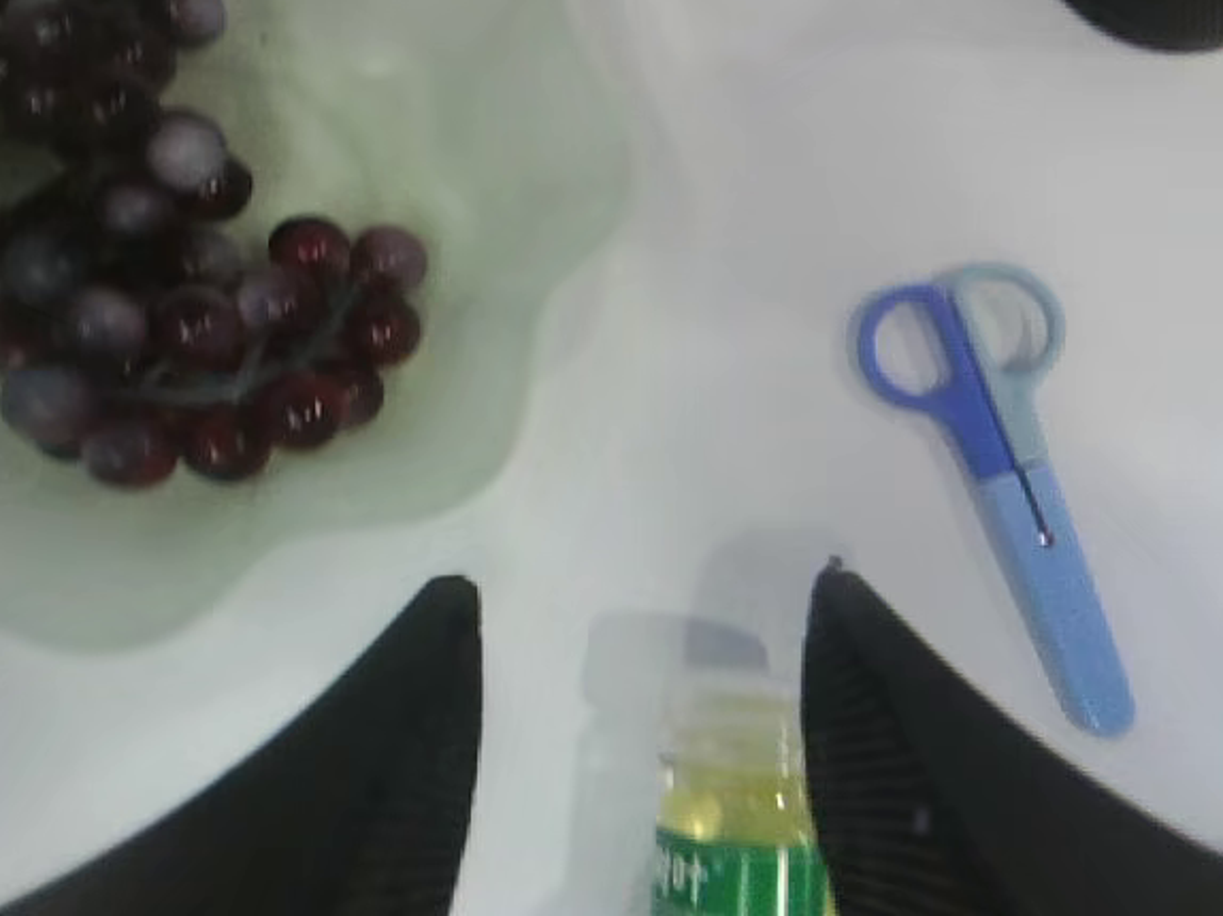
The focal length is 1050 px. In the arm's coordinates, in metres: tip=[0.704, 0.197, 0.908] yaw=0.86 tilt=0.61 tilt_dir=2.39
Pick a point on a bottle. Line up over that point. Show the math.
Bottle: pixel (738, 853)
Spot straight below the gripper: (617, 637)
Error right in the picture ≈ 0.023 m
Error up in the picture ≈ -0.039 m
Picture right, in the arm's axes = (cos(yaw), sin(yaw)) = (cos(0.86), sin(0.86)) = (0.652, 0.758)
Picture up, in the arm's axes = (-sin(yaw), cos(yaw)) = (-0.758, 0.652)
Move = error right · picture right + error up · picture up = 0.023 · (0.652, 0.758) + (-0.039) · (-0.758, 0.652) = (0.045, -0.008) m
Target = tip + move = (0.704, 0.197) + (0.045, -0.008) = (0.749, 0.189) m
Length of the move = √(0.045² + (-0.008)²) = 0.046 m
Lined up to begin with (within 0.02 m)? 0.046 ≥ 0.02, so no
